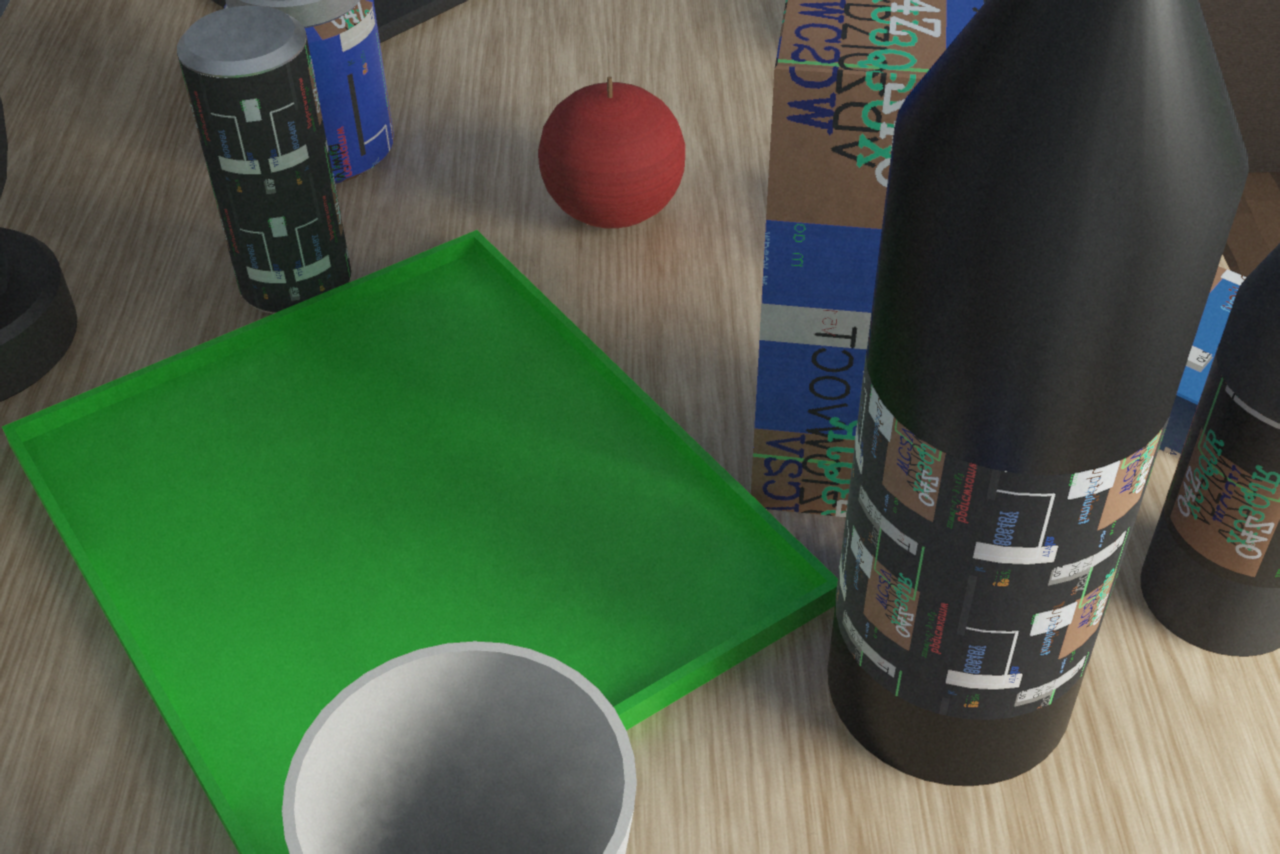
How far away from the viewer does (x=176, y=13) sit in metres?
0.897

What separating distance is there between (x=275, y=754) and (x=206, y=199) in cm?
34.6

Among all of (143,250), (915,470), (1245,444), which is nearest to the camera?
(915,470)

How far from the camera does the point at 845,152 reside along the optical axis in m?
0.480

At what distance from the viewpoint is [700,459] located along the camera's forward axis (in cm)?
61.0

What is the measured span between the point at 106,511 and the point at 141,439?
41mm

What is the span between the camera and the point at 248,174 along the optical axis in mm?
635

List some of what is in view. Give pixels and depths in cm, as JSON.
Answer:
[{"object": "can", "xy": [266, 153], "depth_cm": 62.9}]

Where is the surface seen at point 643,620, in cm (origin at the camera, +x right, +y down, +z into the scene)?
(0.1, 7.3, 56.1)

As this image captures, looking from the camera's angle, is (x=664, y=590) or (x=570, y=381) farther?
(x=570, y=381)

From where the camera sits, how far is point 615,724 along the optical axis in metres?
0.397

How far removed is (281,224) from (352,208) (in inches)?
4.05

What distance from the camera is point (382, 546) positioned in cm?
58.9

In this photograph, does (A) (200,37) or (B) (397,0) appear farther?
(B) (397,0)

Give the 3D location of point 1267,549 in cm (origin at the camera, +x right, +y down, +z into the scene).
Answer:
(21.4, 4.2, 50.8)

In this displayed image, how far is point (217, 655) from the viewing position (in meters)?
0.553

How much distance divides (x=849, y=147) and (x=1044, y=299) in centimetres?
13.4

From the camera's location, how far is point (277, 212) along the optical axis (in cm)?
65.0
